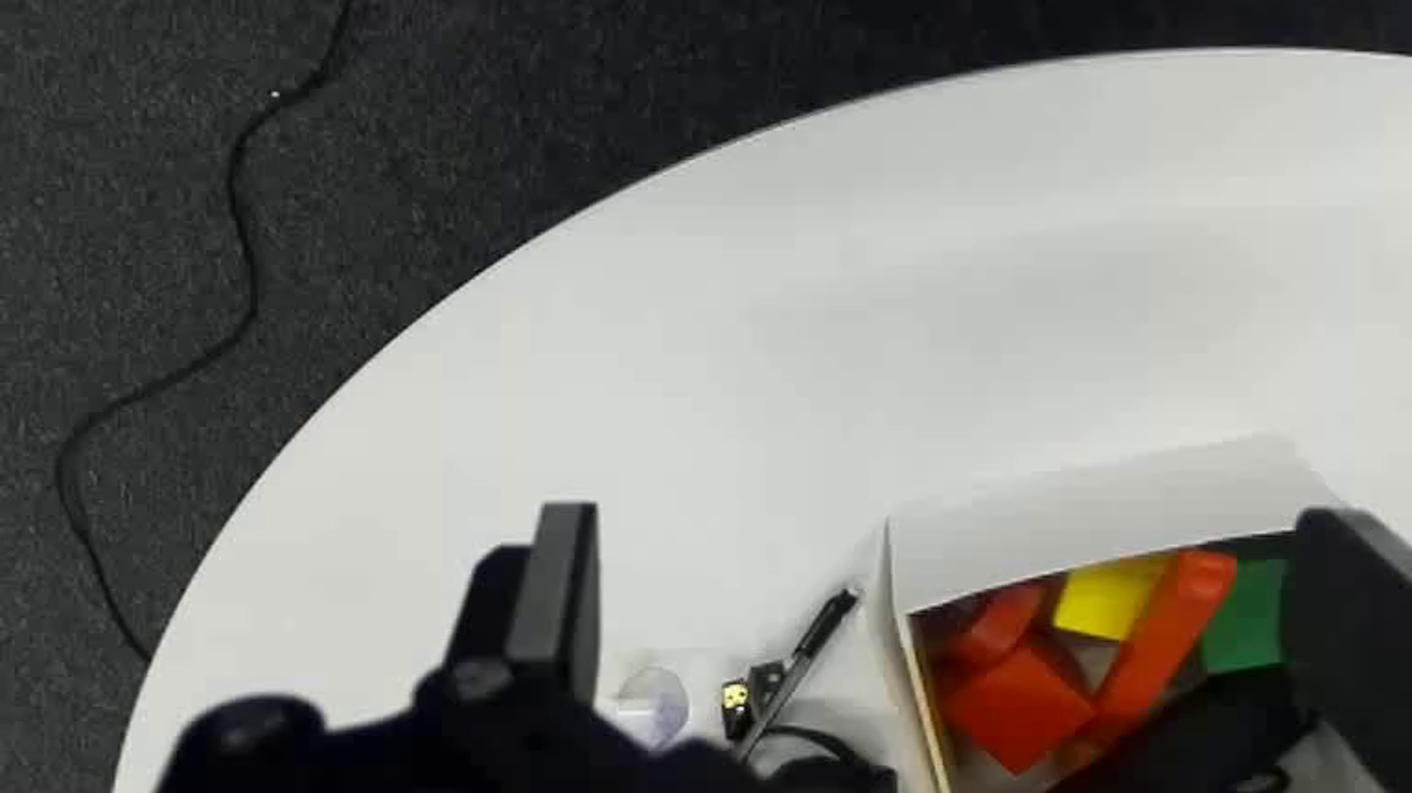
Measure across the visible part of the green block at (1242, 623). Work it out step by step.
Actual size: about 4.9 cm
Opposite edges: (1239, 670), (1246, 562)
Size in pixels = sqrt((1246 - 1239)^2 + (670 - 562)^2) = 108 px
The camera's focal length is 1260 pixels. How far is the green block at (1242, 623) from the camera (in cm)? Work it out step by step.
Distance = focal length * actual size / size in pixels = 1260 * 4.9 / 108 = 57.2 cm
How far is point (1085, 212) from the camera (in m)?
0.543
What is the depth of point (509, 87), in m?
1.298
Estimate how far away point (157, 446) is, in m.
1.497
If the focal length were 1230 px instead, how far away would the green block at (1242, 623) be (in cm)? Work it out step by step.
Distance = focal length * actual size / size in pixels = 1230 * 4.9 / 108 = 55.8 cm
